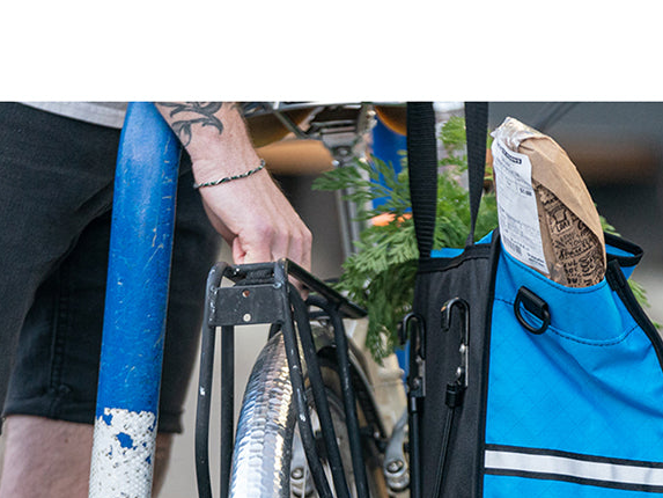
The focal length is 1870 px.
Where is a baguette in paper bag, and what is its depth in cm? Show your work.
Location: (545, 207)
Opposite edges: (503, 121), (584, 286)
Apparent size = √((584 - 503)² + (286 - 121)²) = 184 px
Physical size ≈ 13.2 cm
Depth = focal length · physical size / apparent size = 1870 · 13.2 / 184 = 134.2 cm
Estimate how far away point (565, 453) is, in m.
1.39
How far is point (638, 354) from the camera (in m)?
1.40
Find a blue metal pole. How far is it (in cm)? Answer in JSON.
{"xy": [123, 484], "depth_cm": 148.0}
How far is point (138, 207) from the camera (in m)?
1.48
